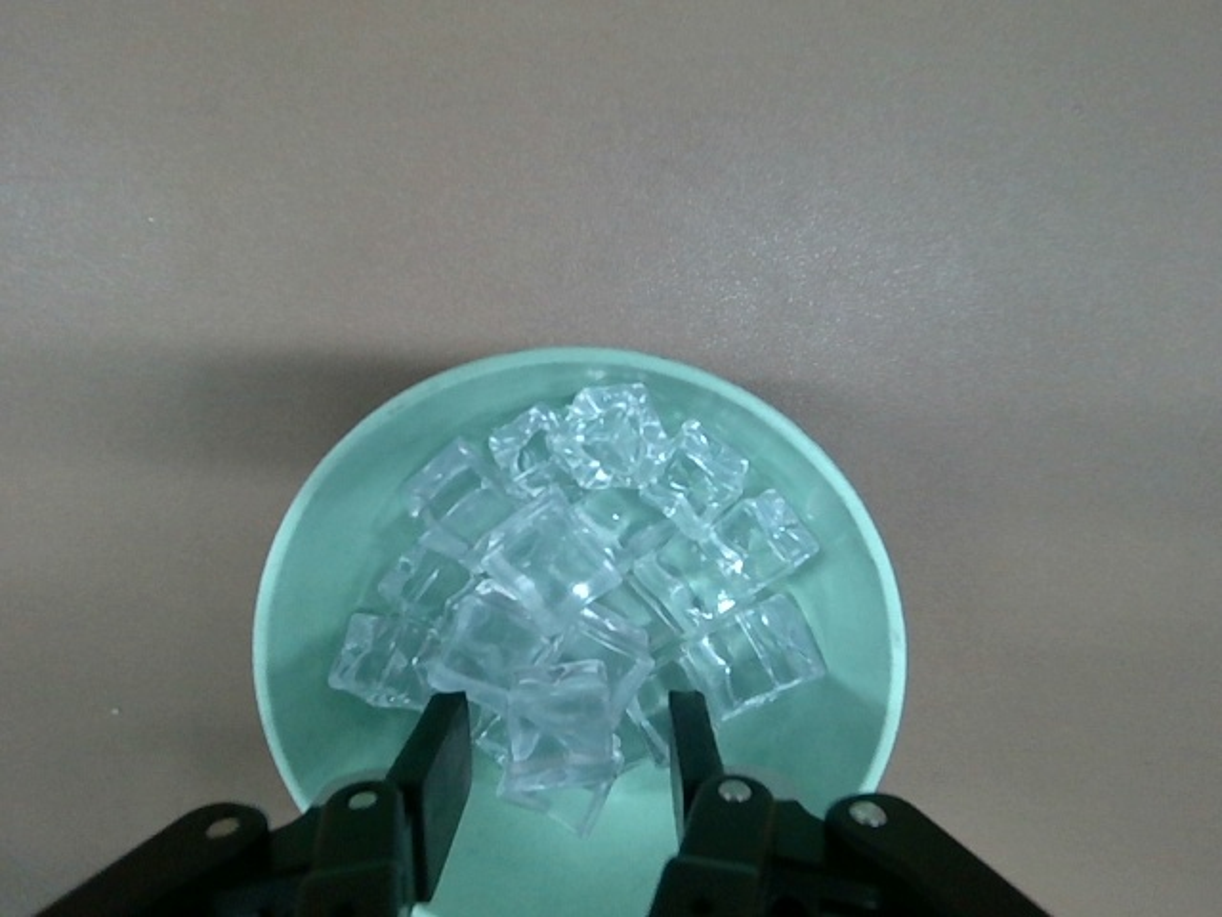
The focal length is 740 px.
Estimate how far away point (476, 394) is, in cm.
14.9
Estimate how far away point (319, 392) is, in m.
0.194
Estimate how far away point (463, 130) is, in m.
0.183
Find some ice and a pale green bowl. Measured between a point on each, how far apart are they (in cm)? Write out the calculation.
Ice: pixel (608, 440), depth: about 16.5 cm
Pale green bowl: pixel (825, 740), depth: about 16.1 cm
Difference across the image: about 8.1 cm
Depth difference = 16.5 - 16.1 = 0.4 cm
Total distance = sqrt(difference across the image^2 + depth difference^2) = sqrt(8.1^2 + 0.4^2) = 8.1 cm
